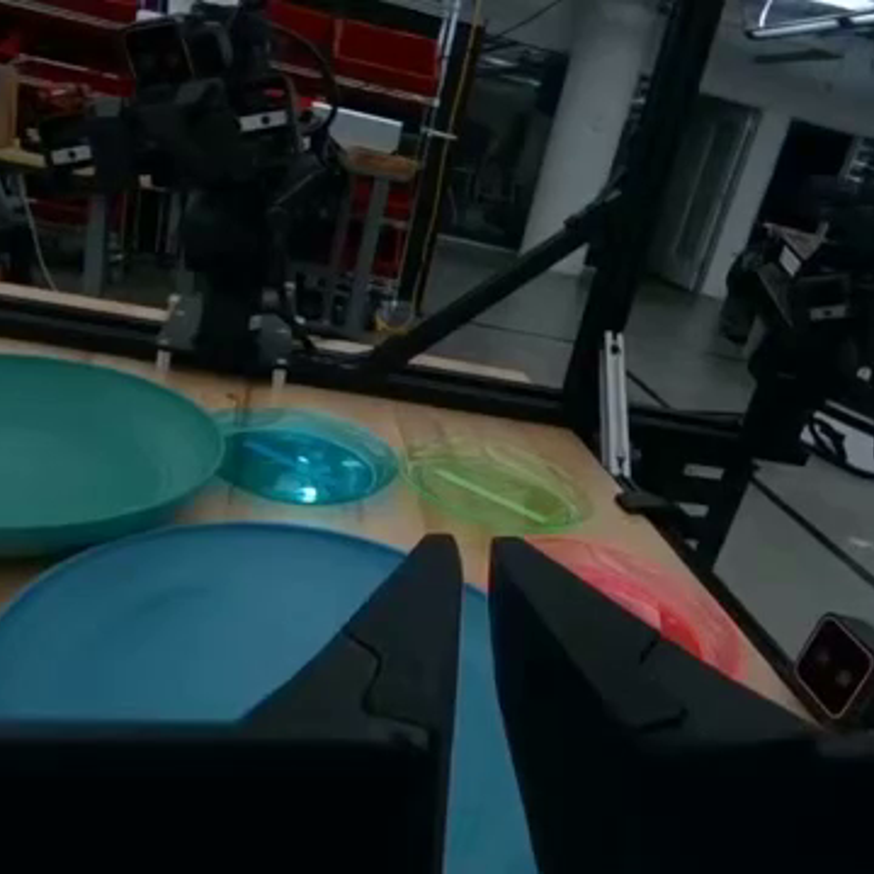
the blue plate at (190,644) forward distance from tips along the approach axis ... 8.7 in.
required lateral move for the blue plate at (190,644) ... Left.
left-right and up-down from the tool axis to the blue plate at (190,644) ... Left 4.6 in, then down 6.4 in.
